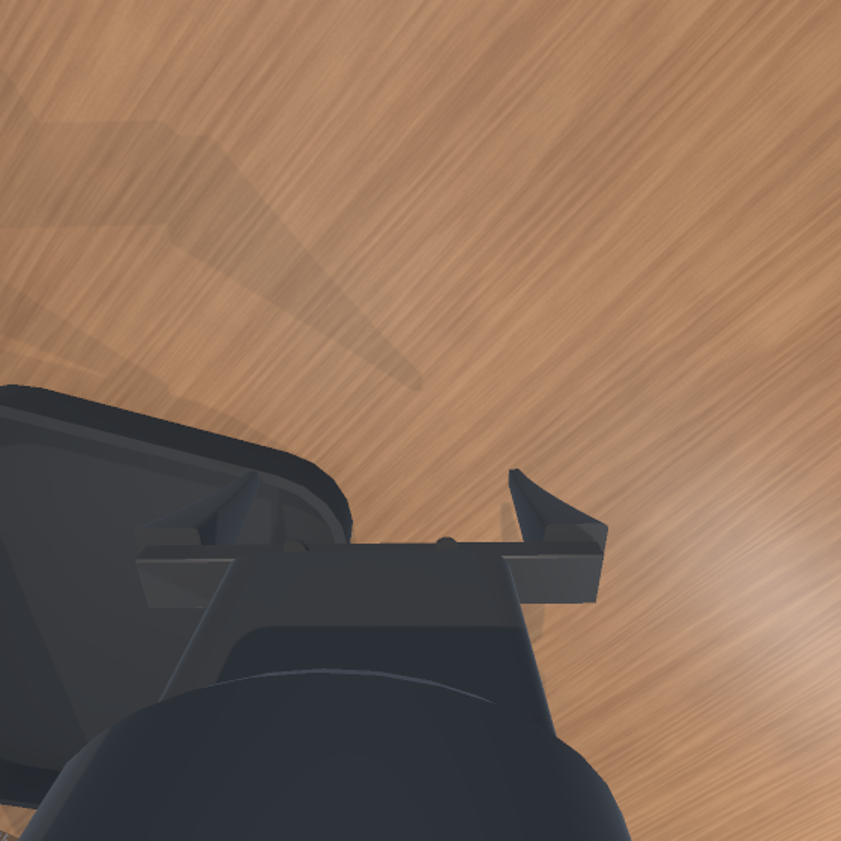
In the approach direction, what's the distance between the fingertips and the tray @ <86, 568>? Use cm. 1.6 cm forward.
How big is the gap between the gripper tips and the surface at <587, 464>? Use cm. Around 7.9 cm, I'd say.
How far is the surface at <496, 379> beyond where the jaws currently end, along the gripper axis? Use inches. Approx. 0.9 in.
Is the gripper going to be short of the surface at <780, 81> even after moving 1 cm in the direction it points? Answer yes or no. Yes
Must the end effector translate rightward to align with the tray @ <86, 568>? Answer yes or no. No
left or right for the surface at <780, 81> Going by the photo, right.
